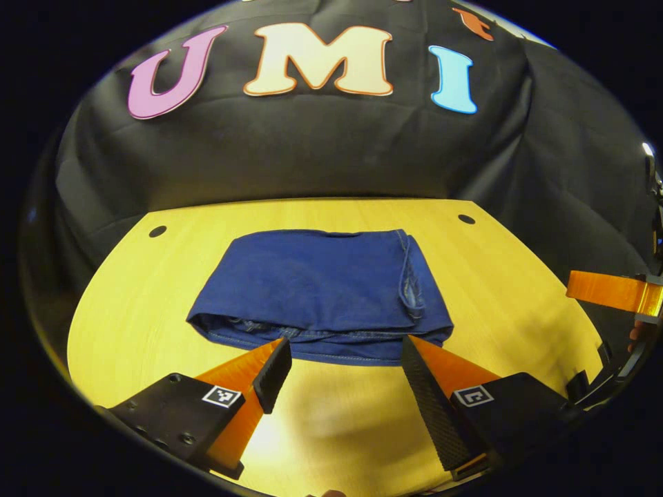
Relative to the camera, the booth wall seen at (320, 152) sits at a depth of 18.6 in.
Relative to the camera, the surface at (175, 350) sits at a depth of 8.2 in.
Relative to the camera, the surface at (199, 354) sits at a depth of 8.4 in.
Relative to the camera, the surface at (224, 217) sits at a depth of 19.3 in.
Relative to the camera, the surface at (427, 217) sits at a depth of 20.6 in.
